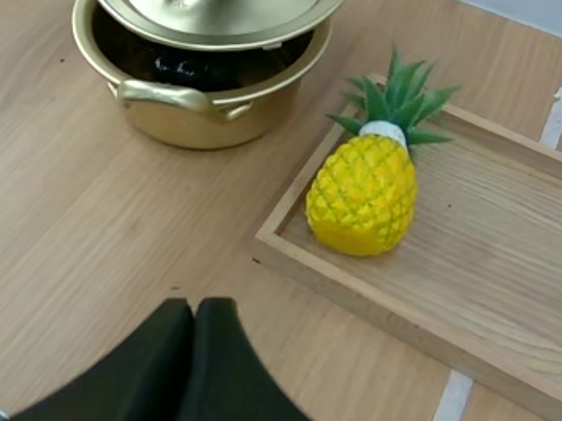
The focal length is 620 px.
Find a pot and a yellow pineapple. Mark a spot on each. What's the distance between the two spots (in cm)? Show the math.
Pot: pixel (257, 108), depth ≈ 37.9 cm
Yellow pineapple: pixel (360, 203), depth ≈ 31.9 cm
Difference across the image ≈ 7.6 cm
Depth difference = 37.9 − 31.9 = 6.0 cm
Distance = √(difference across the image² + depth difference²) = √(7.6² + 6.0²) = 9.7 cm
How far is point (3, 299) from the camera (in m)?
0.344
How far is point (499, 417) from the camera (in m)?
0.315
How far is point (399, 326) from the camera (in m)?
0.331
